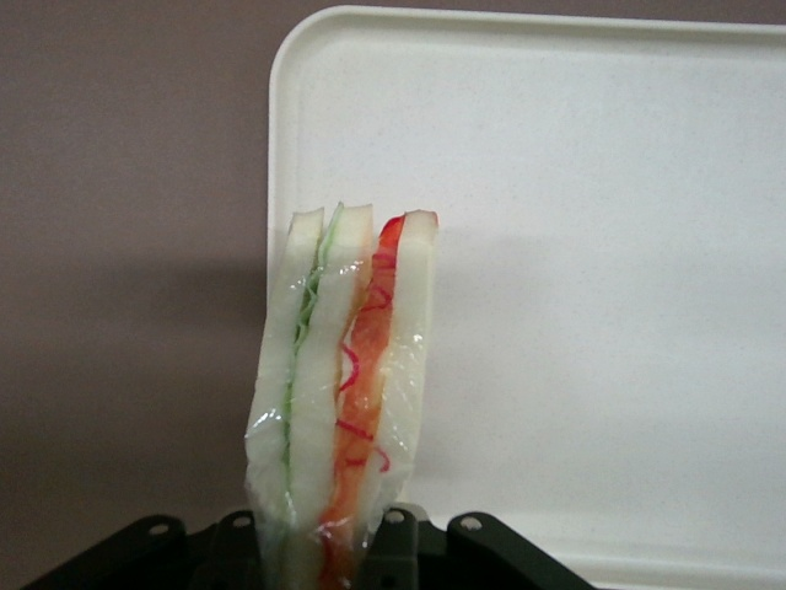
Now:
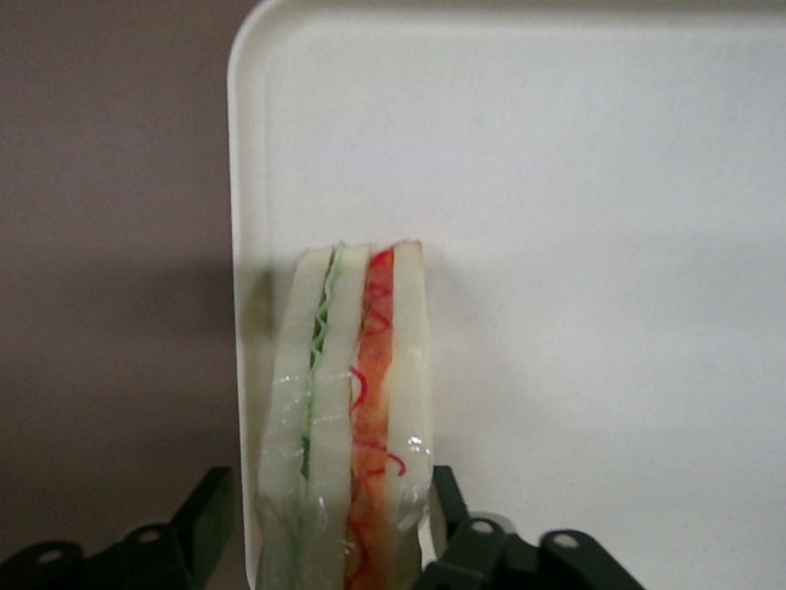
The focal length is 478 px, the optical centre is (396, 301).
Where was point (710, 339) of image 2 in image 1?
[670, 320]
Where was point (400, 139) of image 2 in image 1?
[413, 140]
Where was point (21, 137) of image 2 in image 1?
[91, 127]
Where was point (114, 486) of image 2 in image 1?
[155, 430]
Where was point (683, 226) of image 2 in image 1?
[649, 222]
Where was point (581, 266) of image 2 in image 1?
[562, 253]
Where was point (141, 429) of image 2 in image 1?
[181, 381]
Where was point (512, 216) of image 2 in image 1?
[505, 209]
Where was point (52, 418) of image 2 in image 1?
[104, 369]
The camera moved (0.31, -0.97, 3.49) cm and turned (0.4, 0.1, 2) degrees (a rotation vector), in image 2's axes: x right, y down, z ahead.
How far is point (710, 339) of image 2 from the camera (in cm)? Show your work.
Match in image 1: (670, 320)
Lens distortion: small
Corrected for the turn = (670, 320) rotated by (-0.4, -0.1, -2) degrees = (670, 314)
Parallax in x = 670 - 710 = -40 px
Pixels from centre = 670 - 396 = 274 px
Depth = (focal length × move right - pixels from centre × move ahead) / parallax = (478 × 0.31 - 274 × 3.49) / (-40) = (148.18 - 956.26) / (-40) = -808.08 / (-40) = 20.2 cm
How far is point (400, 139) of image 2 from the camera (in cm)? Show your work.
Match in image 1: (413, 140)
Lens distortion: small
Corrected for the turn = (413, 140) rotated by (-0.4, -0.1, -2) degrees = (407, 143)
Parallax in x = 407 - 400 = 7 px, too small to triangulate
Estimated depth ≈ 18.8 cm
